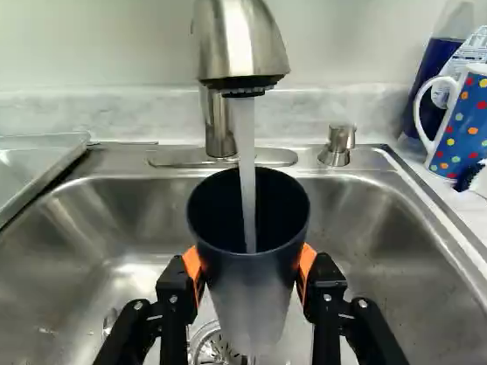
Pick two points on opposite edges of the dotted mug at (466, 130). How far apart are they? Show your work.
Actual span: about 13.4 cm
Edge pixels: (466, 65), (466, 167)
Apparent span = 167 - 65 = 102 px
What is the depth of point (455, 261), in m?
0.222
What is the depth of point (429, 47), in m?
0.288
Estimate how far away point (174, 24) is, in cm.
32.7
